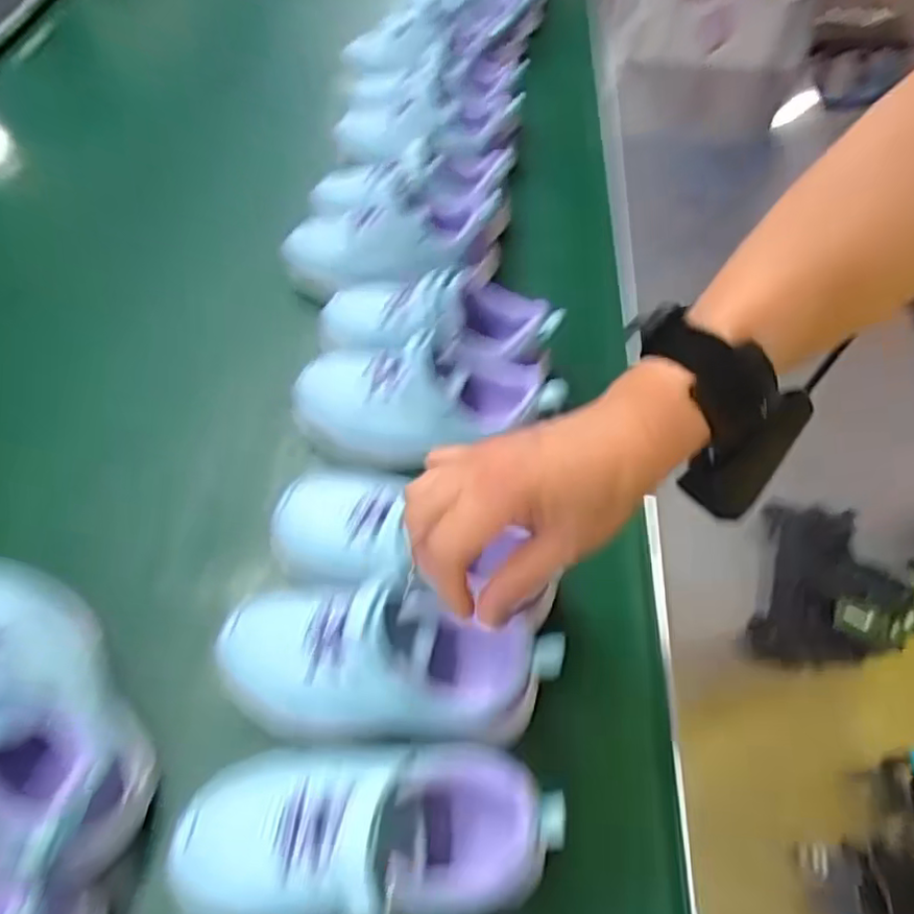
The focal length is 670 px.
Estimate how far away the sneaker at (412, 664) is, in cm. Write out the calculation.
Edges: (215, 658), (562, 669)
Real size across the line of sight ≈ 19.6 cm
Size in pixels = √((562 - 215)² + (669 - 658)²) = 347 px
Distance = focal length · real size / size in pixels = 670 · 19.6 / 347 = 37.8 cm
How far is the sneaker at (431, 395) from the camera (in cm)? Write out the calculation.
Edges: (297, 425), (562, 380)
Real size across the line of sight ≈ 19.7 cm
Size in pixels = √((562 - 297)² + (425 - 380)²) = 269 px
Distance = focal length · real size / size in pixels = 670 · 19.7 / 269 = 49.1 cm
